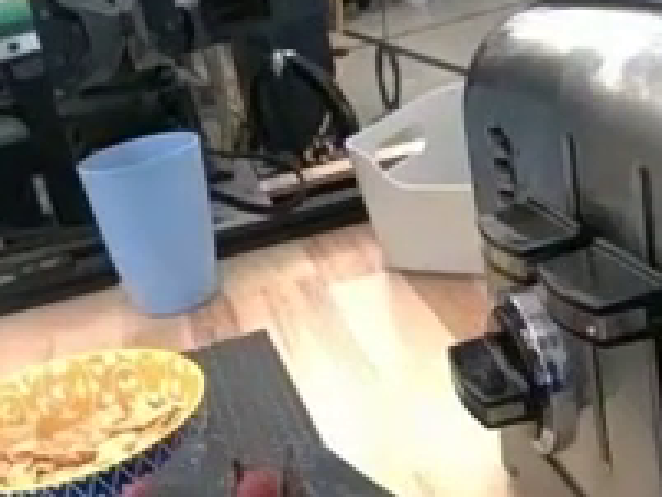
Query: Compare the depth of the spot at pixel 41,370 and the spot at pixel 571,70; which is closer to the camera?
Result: spot at pixel 571,70
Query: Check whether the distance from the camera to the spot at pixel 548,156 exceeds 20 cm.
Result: Yes.
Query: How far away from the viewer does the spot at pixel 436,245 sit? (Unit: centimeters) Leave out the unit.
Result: 64.9
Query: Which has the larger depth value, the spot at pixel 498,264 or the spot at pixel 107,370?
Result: spot at pixel 107,370
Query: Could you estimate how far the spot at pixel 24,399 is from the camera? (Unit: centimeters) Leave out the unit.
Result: 47.4
